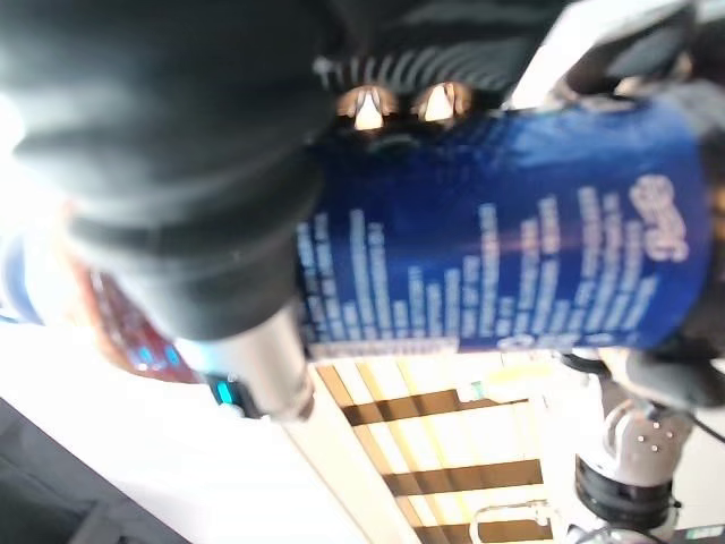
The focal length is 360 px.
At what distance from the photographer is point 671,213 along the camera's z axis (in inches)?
3.09

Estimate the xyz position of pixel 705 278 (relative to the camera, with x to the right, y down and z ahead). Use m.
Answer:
(0.082, -0.003, 0.081)

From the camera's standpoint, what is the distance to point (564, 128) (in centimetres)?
8.7

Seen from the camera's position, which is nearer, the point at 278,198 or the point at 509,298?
the point at 278,198

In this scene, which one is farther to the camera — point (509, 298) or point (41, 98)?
point (509, 298)

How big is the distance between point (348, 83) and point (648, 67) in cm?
8.1

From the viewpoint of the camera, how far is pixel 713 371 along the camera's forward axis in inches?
3.88

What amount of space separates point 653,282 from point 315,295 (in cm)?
8.0

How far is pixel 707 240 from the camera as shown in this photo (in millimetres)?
79

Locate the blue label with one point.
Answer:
(509, 228)

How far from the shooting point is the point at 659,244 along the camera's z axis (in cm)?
8.0

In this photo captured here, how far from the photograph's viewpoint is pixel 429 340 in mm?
98

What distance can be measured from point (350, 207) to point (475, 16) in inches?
1.69

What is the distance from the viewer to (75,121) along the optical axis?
1.88 inches

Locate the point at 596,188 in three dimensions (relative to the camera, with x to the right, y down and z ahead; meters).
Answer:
(0.056, -0.022, 0.080)

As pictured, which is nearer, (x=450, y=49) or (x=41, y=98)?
(x=41, y=98)

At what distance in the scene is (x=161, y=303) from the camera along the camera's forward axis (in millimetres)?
69
